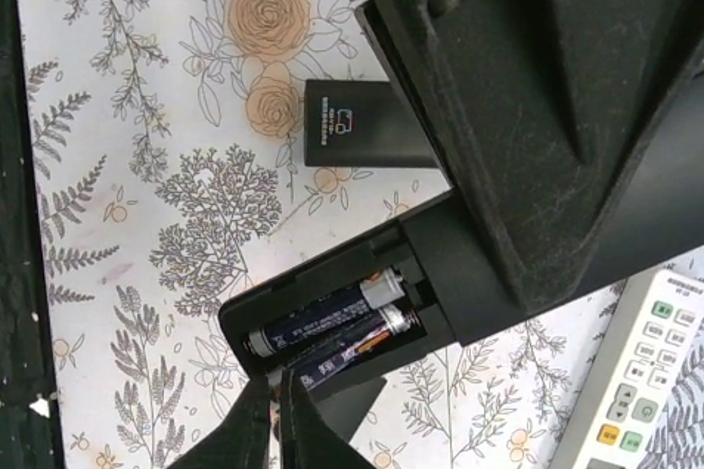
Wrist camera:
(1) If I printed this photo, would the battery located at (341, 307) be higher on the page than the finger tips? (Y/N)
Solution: Y
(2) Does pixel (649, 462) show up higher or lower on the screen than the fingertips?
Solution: lower
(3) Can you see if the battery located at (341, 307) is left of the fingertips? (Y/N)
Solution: N
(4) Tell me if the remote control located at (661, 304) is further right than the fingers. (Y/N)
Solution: Y
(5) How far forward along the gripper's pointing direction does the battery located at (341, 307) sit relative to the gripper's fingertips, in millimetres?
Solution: about 14 millimetres
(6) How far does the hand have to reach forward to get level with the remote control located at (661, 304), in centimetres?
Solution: about 11 centimetres
